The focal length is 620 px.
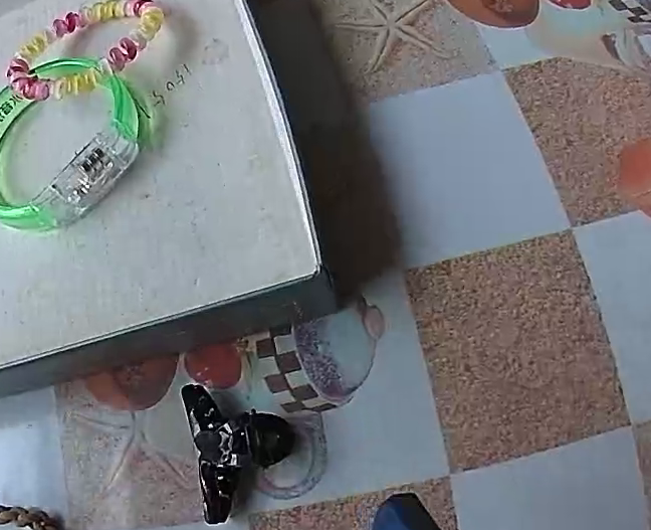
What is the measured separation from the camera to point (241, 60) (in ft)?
0.78

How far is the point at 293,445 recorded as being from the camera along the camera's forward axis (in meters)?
0.19

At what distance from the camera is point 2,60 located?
0.860 ft

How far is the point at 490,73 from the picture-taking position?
223 millimetres

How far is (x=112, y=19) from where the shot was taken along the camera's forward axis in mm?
258

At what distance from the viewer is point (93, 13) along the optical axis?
251 millimetres

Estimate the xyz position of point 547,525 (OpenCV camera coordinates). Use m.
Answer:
(0.072, 0.075, 0.169)

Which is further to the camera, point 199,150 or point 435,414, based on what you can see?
point 199,150

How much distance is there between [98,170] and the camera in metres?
0.22

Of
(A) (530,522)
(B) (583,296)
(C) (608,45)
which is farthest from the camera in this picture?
(C) (608,45)

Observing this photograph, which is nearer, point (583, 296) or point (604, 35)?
point (583, 296)

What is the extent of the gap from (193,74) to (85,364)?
0.404 ft

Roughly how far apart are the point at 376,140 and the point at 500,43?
0.07 m

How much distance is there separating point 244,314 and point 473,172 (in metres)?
0.10

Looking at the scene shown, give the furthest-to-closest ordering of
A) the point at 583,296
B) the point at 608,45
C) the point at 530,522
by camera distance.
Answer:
the point at 608,45 > the point at 583,296 > the point at 530,522

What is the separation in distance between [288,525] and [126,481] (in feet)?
0.19

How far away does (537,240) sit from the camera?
200 millimetres

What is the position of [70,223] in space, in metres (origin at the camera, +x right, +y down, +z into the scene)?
(-0.096, -0.017, 0.220)

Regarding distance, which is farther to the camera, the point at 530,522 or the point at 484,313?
the point at 484,313

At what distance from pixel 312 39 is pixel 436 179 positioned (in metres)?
0.08

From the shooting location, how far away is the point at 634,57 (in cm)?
21.5

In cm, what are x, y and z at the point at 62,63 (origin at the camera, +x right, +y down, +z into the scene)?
(-10.4, -8.7, 23.1)

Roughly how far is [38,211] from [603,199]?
20.3 cm
